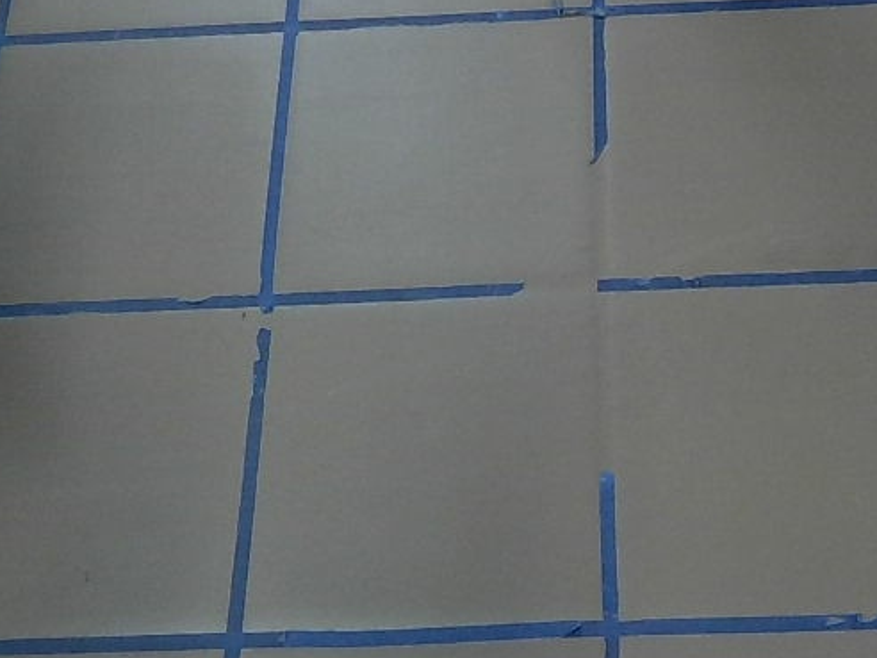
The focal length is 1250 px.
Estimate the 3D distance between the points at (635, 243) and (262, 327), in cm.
27.3
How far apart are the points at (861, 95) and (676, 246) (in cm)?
19.0
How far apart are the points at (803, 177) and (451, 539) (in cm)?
36.2
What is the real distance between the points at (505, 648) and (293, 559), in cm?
15.4
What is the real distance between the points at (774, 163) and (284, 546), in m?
0.440
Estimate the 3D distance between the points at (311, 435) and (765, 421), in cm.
30.9
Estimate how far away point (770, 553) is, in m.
0.800
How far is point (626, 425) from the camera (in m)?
0.839
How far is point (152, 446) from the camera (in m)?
0.855
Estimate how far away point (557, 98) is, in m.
0.951
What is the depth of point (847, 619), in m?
0.779
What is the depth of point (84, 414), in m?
0.865
